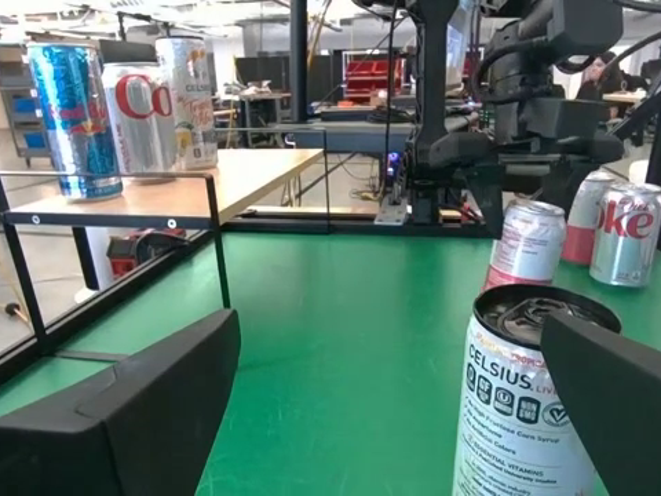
Checking: how far is pixel (258, 199) from my camera right now? -> 44.5 centimeters
Checking: how far is pixel (339, 302) from my camera right now? -> 52.6 centimeters
Checking: how far is pixel (194, 411) from my camera right now? -> 8.3 centimeters
Checking: how far is pixel (591, 181) from my camera right now? -> 54.9 centimeters
Checking: how far is pixel (616, 400) from my camera right now? -> 7.9 centimeters
Checking: how far is pixel (306, 447) from my camera right now? -> 31.8 centimeters
